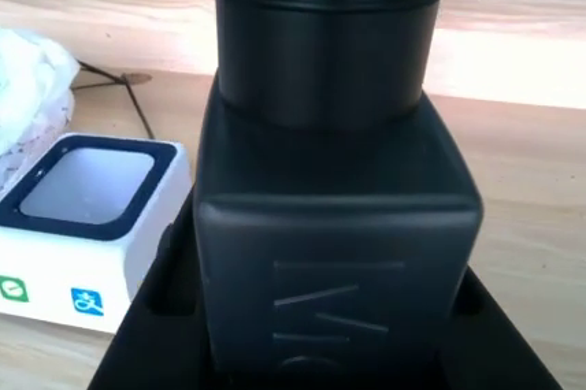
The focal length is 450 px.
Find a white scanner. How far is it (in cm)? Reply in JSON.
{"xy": [77, 248], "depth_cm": 23.2}
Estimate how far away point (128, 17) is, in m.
0.596
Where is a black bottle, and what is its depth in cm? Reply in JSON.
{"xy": [330, 238], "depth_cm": 5.7}
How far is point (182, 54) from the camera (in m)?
0.606
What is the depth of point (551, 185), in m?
0.381
